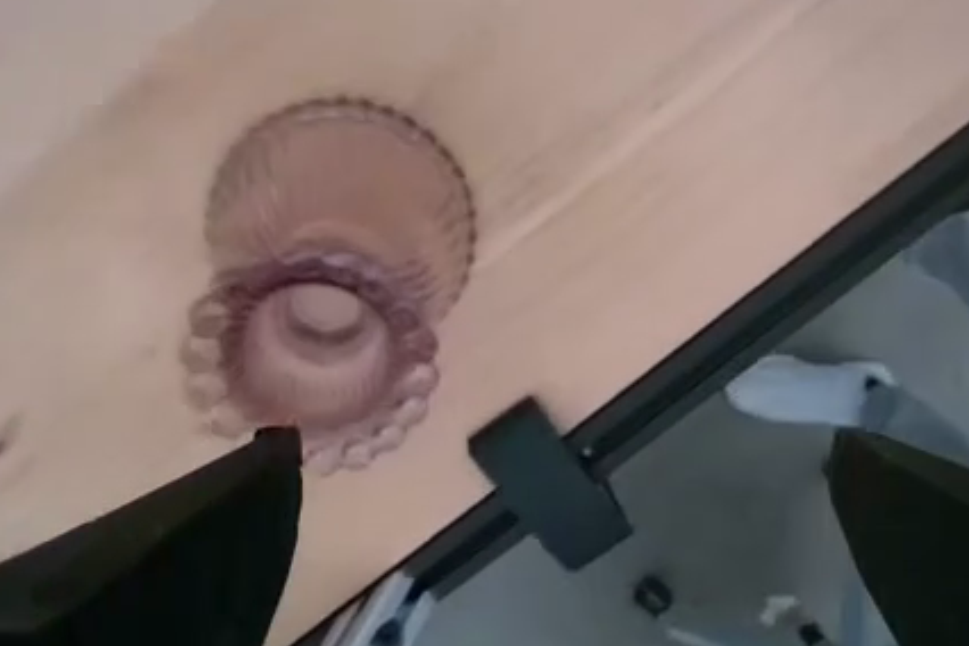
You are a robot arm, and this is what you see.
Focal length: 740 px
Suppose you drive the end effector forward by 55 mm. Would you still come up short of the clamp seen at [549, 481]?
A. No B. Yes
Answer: B. Yes
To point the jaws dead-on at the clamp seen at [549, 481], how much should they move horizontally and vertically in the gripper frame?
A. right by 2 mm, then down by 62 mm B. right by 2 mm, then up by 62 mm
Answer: A. right by 2 mm, then down by 62 mm
